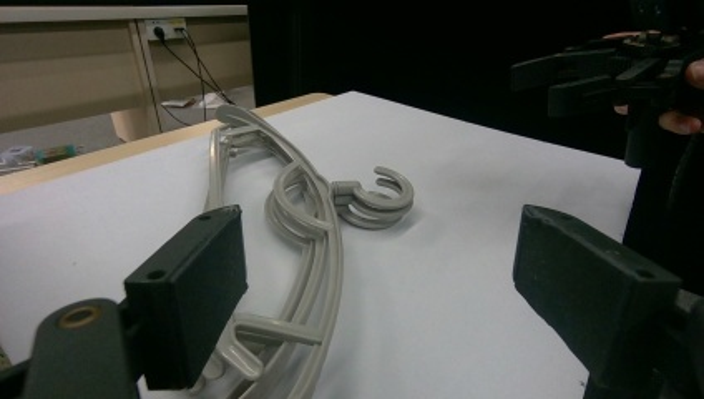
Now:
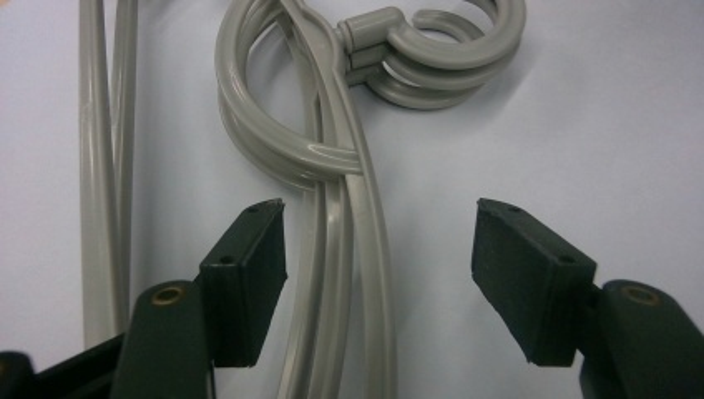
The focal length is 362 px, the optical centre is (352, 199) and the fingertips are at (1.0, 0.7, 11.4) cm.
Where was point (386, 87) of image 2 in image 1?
[350, 216]
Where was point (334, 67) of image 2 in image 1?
[328, 196]
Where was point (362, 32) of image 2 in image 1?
[342, 187]
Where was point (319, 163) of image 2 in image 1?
[315, 225]
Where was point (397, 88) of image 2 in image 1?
[355, 217]
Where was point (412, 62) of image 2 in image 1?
[363, 204]
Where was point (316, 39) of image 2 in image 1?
[321, 185]
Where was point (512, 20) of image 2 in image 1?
[409, 195]
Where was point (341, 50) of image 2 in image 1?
[332, 192]
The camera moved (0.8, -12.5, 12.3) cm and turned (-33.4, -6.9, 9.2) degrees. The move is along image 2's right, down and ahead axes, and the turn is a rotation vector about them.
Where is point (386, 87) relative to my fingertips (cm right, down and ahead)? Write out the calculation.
Same point in image 1: (350, 216)
Lens distortion: small
With the camera's turn undone = (350, 216) rotated by (33.4, 6.9, -9.2) degrees = (382, -20)
Parallax in y = -20 - 87 = -107 px
Pixels from centre = -20 - 199 = -219 px
Depth = (focal length * move down - pixels from centre * move ahead) / parallax = (362 * (-12.5) - (-219) * 12.3) / (-107) = (-4525 - (-2693.7)) / (-107) = -1831.3 / (-107) = 17.1 cm
Right of the camera = (x - centre x) * depth / focal length = (386 - 352) * 17.1 / 362 = 1.6 cm
Down from the camera = (y - centre y) * depth / focal length = (87 - 199) * 17.1 / 362 = -5.3 cm
From the fingertips = (right, down, depth) - fingertips = (1.6, -5.3, 17.1) - (1.0, 0.7, 11.4) = (0.6, -6.0, 5.7) cm
Between the fingers? no
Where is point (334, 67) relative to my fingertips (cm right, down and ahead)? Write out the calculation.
Same point in image 1: (328, 196)
Lens distortion: small
With the camera's turn undone = (328, 196) rotated by (33.4, 6.9, -9.2) degrees = (352, -42)
Parallax in y = -42 - 67 = -109 px
Pixels from centre = -42 - 199 = -241 px
Depth = (focal length * move down - pixels from centre * move ahead) / parallax = (362 * (-12.5) - (-241) * 12.3) / (-109) = (-4525 - (-2964.3)) / (-109) = -1560.7 / (-109) = 14.3 cm
Right of the camera = (x - centre x) * depth / focal length = (334 - 352) * 14.3 / 362 = -0.7 cm
Down from the camera = (y - centre y) * depth / focal length = (67 - 199) * 14.3 / 362 = -5.2 cm
From the fingertips = (right, down, depth) - fingertips = (-0.7, -5.2, 14.3) - (1.0, 0.7, 11.4) = (-1.7, -5.9, 2.9) cm
Between the fingers? no
